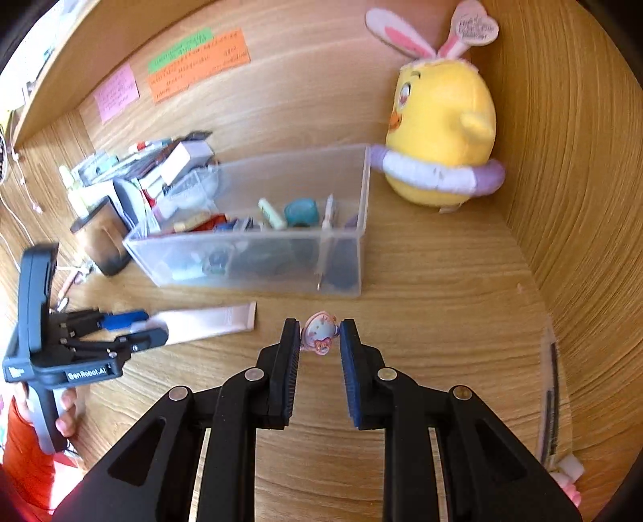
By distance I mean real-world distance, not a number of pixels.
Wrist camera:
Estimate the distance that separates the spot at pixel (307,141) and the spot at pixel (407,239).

9.1 inches.

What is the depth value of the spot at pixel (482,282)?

7.3 inches.

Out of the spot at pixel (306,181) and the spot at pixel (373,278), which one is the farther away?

The spot at pixel (306,181).

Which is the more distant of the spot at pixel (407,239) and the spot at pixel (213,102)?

The spot at pixel (213,102).

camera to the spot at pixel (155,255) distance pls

8.7 inches.

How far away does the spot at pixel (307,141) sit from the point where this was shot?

14.0 inches.

